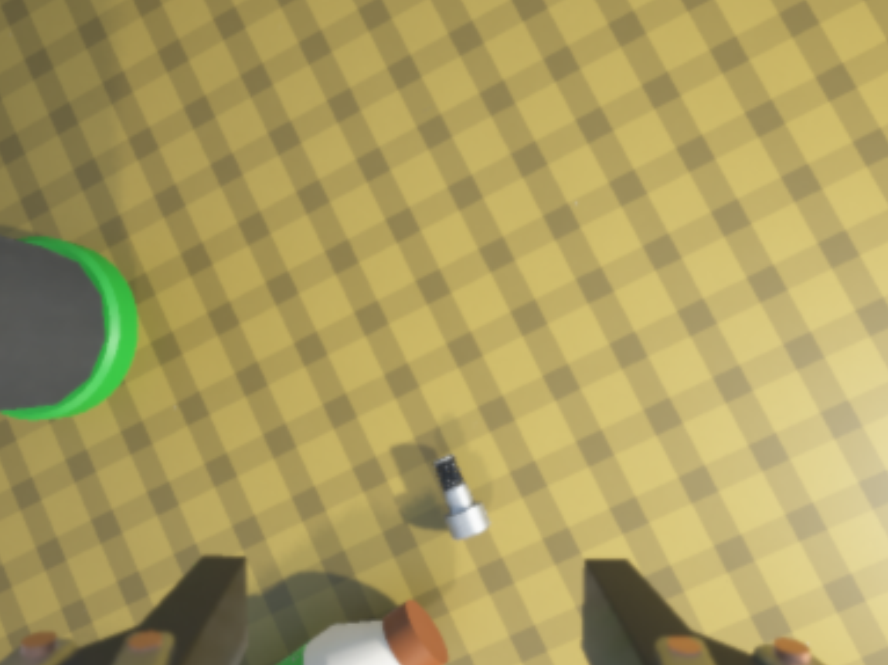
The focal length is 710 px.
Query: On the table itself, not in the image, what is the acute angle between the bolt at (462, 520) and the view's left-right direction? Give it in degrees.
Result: 68°
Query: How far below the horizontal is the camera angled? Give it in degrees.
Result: 83°
